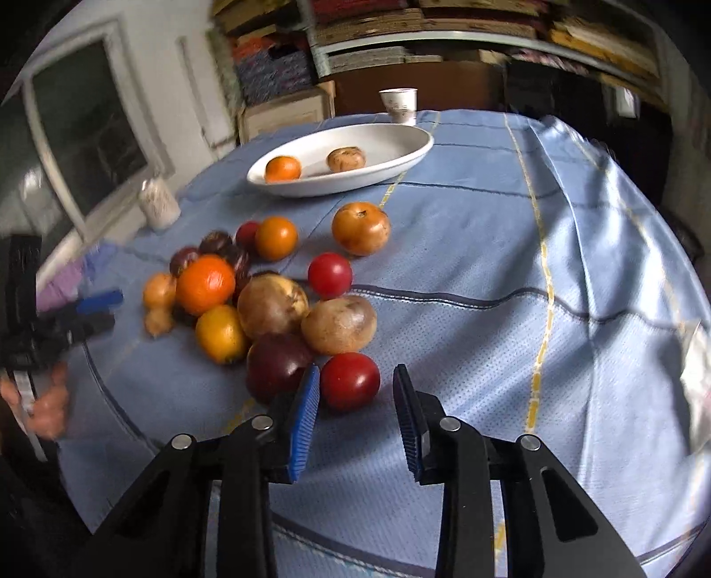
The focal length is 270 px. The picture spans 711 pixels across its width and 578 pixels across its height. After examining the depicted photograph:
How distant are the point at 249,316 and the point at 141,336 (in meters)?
0.16

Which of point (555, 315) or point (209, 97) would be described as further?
point (209, 97)

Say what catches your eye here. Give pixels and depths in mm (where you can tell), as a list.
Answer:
- crumpled white tissue [698, 369]
- red tomato [350, 380]: 123 mm
- dark plum [278, 365]: 124 mm

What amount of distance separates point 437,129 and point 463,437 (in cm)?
54.8

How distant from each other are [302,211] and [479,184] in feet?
0.67

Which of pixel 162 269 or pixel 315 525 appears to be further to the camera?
pixel 162 269

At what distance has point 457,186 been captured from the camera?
0.27 metres

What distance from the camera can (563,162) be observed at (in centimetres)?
28.5

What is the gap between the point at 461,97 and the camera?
0.95 meters

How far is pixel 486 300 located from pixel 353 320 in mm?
91

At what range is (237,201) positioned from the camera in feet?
1.19

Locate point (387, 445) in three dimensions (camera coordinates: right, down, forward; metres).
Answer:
(0.014, 0.066, 0.114)

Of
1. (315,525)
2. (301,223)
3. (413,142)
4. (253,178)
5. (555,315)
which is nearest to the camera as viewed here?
(315,525)

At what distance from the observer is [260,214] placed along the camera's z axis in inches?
12.26

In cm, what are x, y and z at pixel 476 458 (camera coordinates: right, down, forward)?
(3.1, 4.1, 5.8)

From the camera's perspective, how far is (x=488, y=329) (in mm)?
143

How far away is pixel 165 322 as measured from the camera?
0.19m

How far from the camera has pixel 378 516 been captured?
0.09 metres
